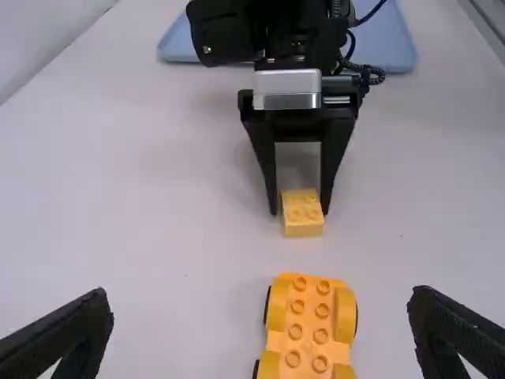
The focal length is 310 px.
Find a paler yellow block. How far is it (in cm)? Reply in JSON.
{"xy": [304, 217], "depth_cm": 25.6}
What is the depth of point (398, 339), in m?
0.210
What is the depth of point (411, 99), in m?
0.385
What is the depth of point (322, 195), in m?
0.260
